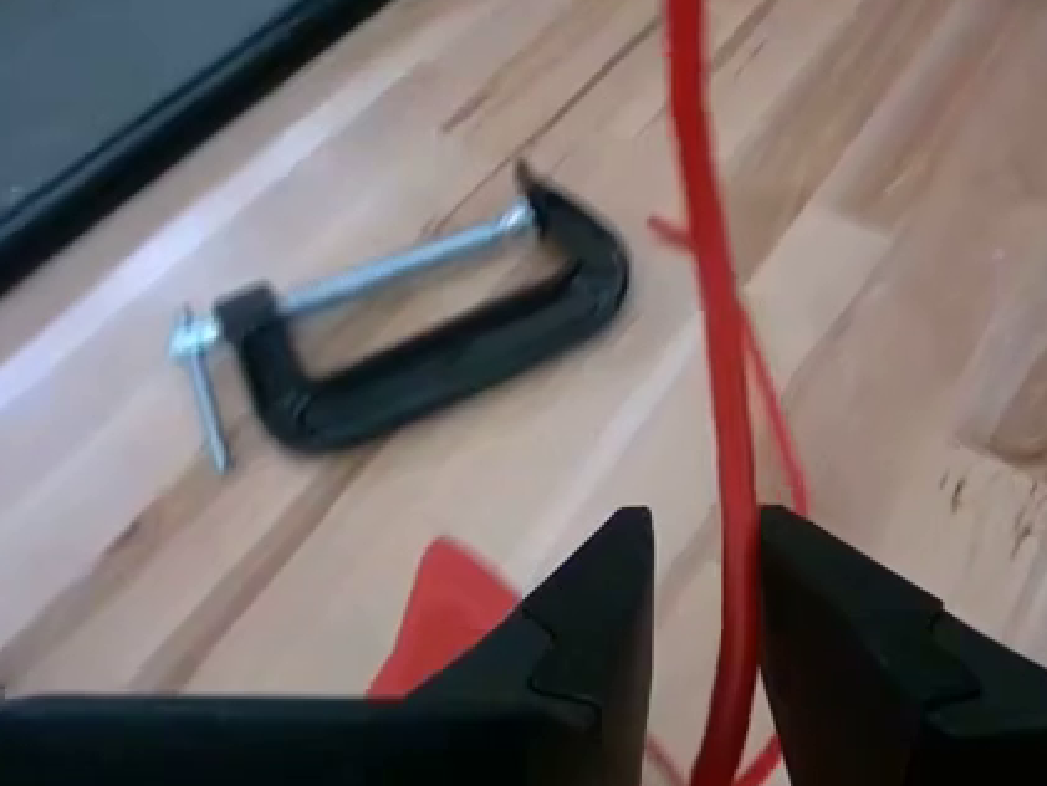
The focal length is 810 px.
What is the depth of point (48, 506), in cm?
28.7
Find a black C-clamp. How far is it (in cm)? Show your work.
Pixel: (334, 411)
Opposite edges: (200, 410), (610, 230)
Size in the image = sqrt((610 - 200)^2 + (410 - 230)^2) = 448 px
Real size: about 17.0 cm
Depth = focal length * real size / size in the image = 810 * 17.0 / 448 = 30.7 cm
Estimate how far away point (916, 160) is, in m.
0.354
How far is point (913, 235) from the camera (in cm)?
33.0
